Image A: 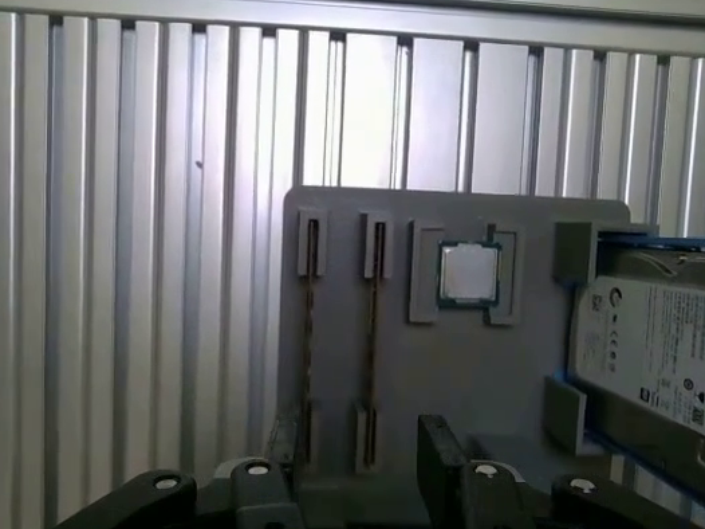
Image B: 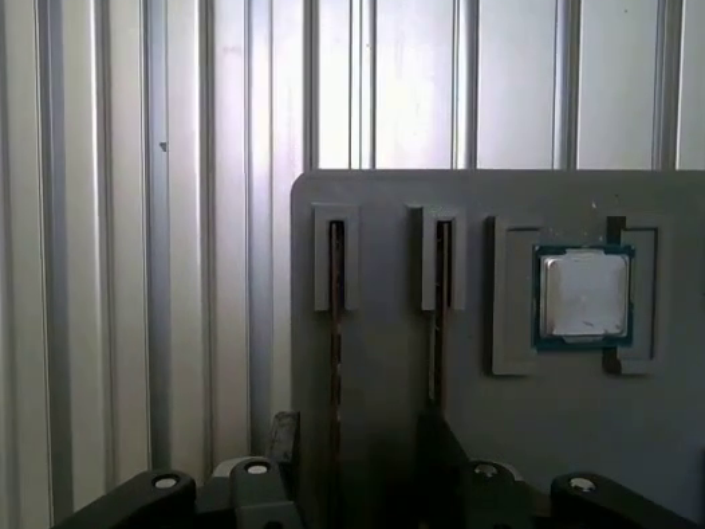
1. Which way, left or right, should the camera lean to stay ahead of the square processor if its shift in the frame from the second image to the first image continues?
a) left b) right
a
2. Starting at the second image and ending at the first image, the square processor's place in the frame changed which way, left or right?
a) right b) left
b
